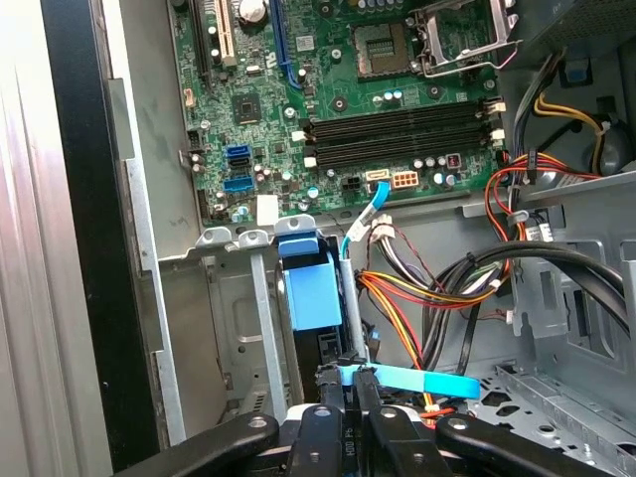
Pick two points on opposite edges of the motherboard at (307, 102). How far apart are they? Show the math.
Actual span ≈ 24.4 cm
Edges: (184, 116), (496, 81)
Apparent span = sqrt((496 - 184)^2 + (116 - 81)^2) = 314 px
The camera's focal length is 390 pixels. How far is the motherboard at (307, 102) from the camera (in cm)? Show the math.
Distance = focal length * actual span / apparent span = 390 * 24.4 / 314 = 30.3 cm
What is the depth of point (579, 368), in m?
0.26
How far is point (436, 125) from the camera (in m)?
0.30
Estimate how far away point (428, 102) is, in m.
0.30
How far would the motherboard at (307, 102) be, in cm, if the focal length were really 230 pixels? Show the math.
Distance = focal length * actual span / apparent span = 230 * 24.4 / 314 = 17.9 cm
